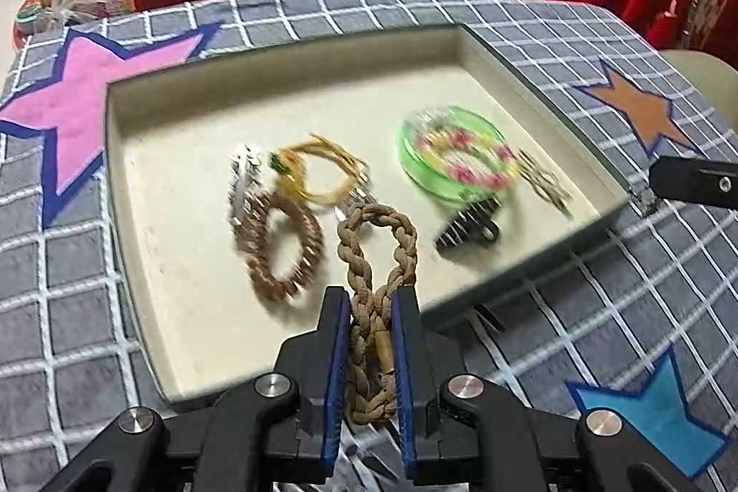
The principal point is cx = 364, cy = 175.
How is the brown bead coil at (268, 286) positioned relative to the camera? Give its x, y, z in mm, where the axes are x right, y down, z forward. (-49, 48, 204)
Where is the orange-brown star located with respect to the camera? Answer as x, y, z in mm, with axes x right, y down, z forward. (288, -79, 400)
